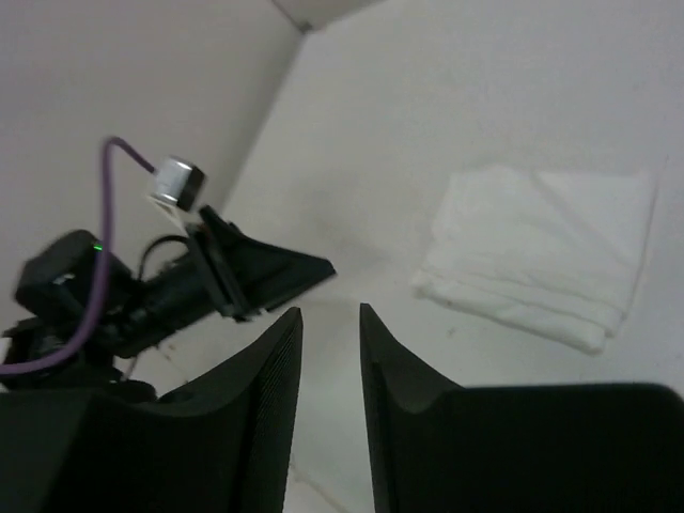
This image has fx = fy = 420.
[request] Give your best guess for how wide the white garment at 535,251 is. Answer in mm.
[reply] roughly 168 millimeters
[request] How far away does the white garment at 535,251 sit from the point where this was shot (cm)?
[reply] roughly 34.6 centimeters
